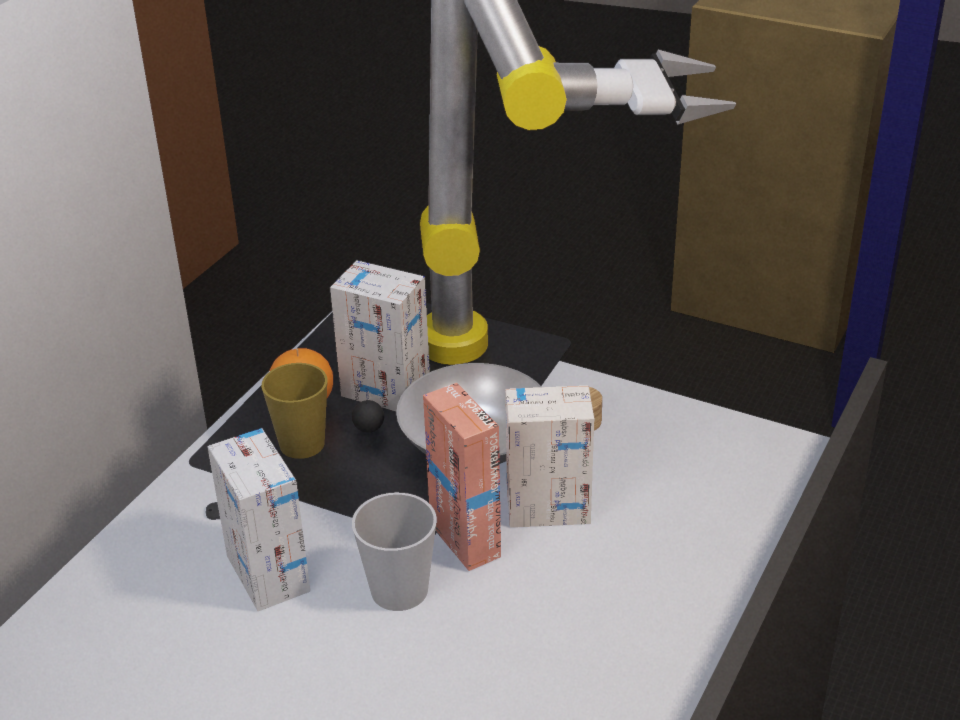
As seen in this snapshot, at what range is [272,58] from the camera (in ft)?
14.69

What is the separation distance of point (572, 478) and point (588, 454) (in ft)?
0.12

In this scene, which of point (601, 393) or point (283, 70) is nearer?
point (601, 393)

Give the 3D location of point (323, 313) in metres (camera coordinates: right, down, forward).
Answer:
(-0.367, -0.109, 3.314)

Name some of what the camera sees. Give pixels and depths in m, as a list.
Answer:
- box (549, 455): 1.530 m

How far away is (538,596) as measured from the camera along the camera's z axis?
1.50 meters

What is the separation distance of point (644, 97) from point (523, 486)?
0.46 metres

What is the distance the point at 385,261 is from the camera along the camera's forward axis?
3.49 meters

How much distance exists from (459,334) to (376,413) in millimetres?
185

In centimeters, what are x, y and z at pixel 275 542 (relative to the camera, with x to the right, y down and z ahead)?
(-21.0, 18.8, 145.4)

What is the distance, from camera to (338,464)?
1.68 meters

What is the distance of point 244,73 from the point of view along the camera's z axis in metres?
4.39

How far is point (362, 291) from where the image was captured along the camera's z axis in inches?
66.23

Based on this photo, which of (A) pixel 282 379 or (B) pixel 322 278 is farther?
(B) pixel 322 278

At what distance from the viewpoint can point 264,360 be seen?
10.394 feet

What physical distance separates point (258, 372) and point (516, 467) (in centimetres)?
168.3

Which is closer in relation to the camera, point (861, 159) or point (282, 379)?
point (282, 379)

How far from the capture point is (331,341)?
1889 mm
